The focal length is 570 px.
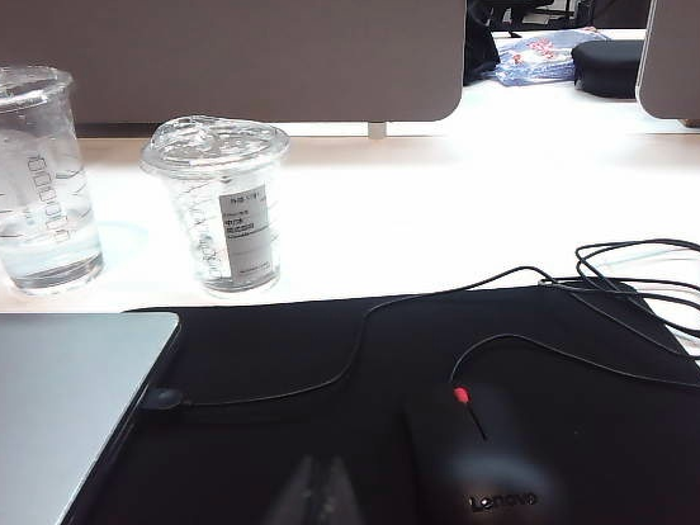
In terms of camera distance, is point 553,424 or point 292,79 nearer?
point 553,424

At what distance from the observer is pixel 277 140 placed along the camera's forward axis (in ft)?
1.260

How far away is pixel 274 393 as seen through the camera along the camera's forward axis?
0.320 m

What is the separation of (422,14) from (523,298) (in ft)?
1.269

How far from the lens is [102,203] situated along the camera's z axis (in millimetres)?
574

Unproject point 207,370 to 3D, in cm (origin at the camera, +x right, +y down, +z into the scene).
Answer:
(-8.3, 6.3, 34.1)

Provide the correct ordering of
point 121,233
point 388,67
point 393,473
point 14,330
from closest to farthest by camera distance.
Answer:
1. point 393,473
2. point 14,330
3. point 121,233
4. point 388,67

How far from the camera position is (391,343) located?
0.352 meters

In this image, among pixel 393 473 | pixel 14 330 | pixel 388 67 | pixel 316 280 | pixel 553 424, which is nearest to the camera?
pixel 393 473

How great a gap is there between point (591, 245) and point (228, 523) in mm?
338

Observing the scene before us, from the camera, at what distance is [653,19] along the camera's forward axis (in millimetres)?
604

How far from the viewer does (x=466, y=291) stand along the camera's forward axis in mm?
399

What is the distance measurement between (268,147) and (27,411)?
19.9 centimetres

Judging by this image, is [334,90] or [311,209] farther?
[334,90]

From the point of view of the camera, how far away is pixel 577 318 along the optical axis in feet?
1.191

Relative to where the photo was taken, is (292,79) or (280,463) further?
(292,79)

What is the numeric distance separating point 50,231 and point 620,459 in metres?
0.383

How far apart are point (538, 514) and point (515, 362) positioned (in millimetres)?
121

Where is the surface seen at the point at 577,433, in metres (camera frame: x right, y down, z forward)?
(0.113, 0.085, 0.283)

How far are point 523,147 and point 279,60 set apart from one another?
0.981 ft

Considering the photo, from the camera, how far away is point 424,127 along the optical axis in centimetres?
74.1

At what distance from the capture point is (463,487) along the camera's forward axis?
0.754ft

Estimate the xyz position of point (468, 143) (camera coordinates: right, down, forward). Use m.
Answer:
(0.141, -0.141, 0.679)
